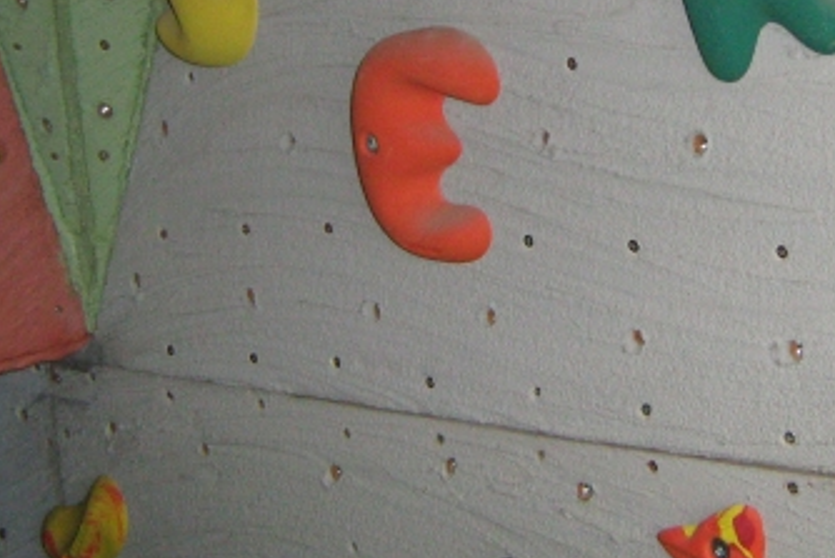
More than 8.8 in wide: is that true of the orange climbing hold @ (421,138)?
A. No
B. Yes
A

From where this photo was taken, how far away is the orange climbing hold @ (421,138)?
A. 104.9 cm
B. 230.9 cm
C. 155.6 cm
C

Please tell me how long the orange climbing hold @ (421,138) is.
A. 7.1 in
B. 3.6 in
A

